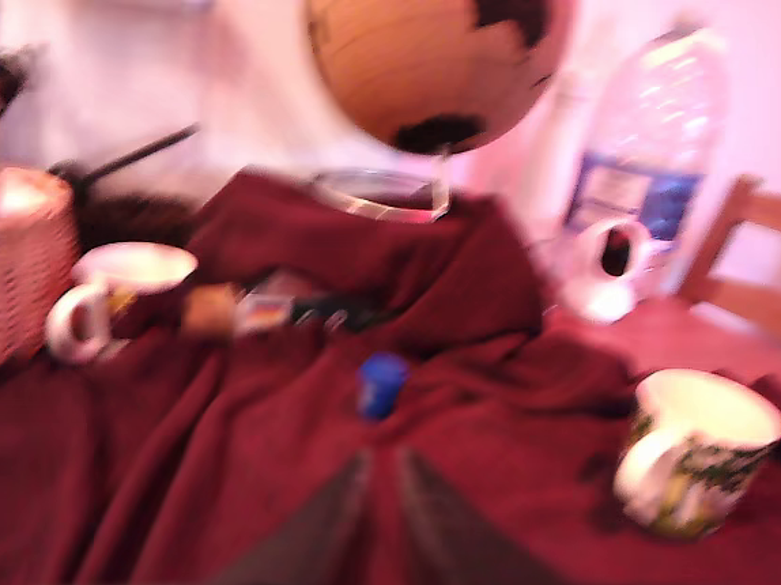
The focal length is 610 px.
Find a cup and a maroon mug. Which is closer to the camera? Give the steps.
Cup: at (697, 449), depth ≈ 37.4 cm
Maroon mug: at (102, 293), depth ≈ 44.5 cm
Comparison: 37.4 < 44.5
Closer: cup
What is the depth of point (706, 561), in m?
0.381
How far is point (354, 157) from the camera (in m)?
0.741
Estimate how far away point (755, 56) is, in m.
0.800
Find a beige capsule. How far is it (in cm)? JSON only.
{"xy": [208, 310], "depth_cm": 51.3}
